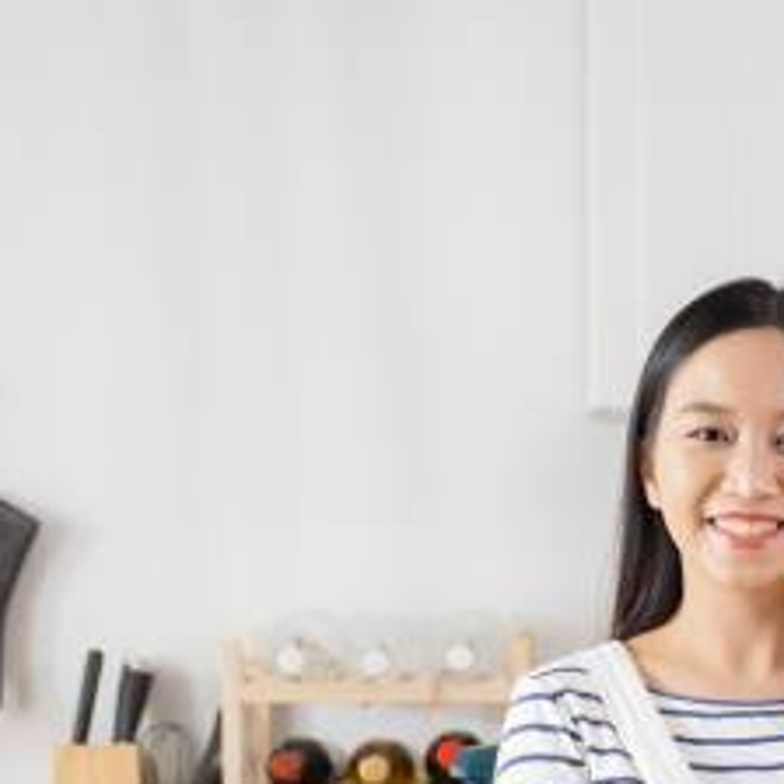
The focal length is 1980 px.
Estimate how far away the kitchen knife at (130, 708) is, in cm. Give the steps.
Edge pixels: (138, 666), (128, 743)
Real span across the line of sight ≈ 9.6 cm
Apparent span = √((138 − 128)² + (743 − 666)²) = 78 px
Depth = focal length × real span ÷ apparent span = 1980 × 9.6 ÷ 78 = 243.7 cm
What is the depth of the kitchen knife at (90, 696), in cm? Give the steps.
Edge pixels: (97, 649), (78, 744)
Real span across the line of sight ≈ 12.1 cm
Apparent span = √((97 − 78)² + (744 − 649)²) = 97 px
Depth = focal length × real span ÷ apparent span = 1980 × 12.1 ÷ 97 = 247.0 cm
